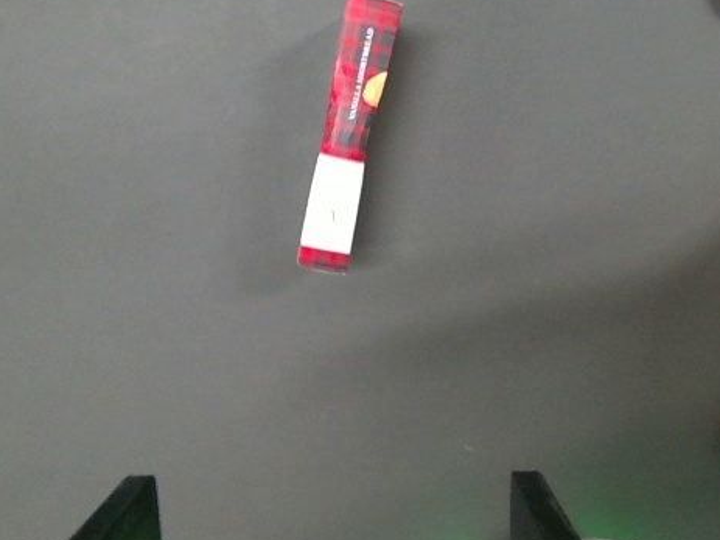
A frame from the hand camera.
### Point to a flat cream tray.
flat cream tray not found

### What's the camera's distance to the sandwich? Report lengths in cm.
not in this picture

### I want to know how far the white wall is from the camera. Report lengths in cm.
not found

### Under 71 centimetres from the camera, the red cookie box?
yep

